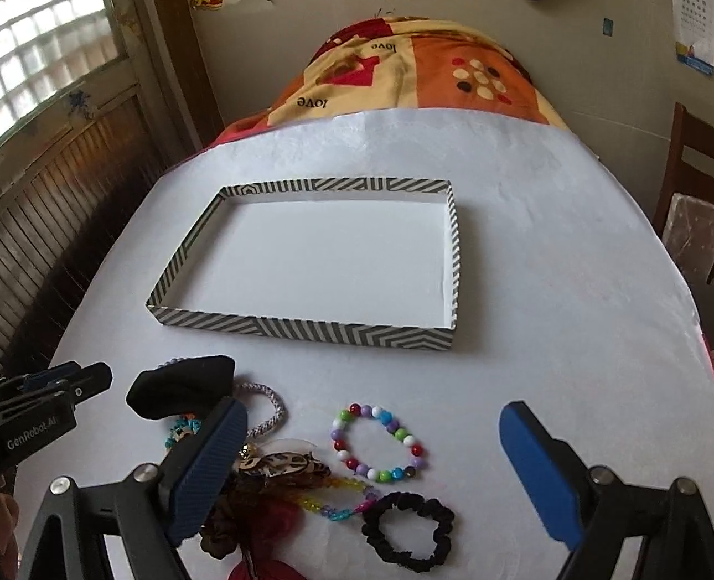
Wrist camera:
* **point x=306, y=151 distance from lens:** 49 cm
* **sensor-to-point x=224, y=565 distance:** 18 cm
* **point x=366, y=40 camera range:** 60 cm
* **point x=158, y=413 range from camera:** 25 cm
